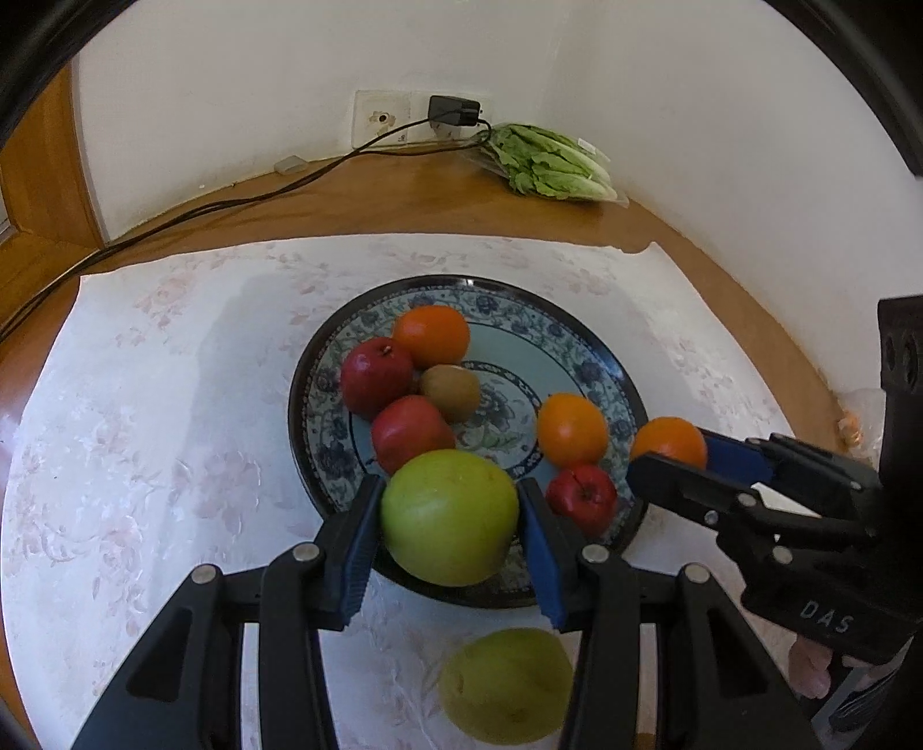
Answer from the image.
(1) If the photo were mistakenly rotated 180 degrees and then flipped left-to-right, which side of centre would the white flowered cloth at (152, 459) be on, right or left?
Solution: Left.
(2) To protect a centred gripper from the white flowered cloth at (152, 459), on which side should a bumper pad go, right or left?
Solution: Left.
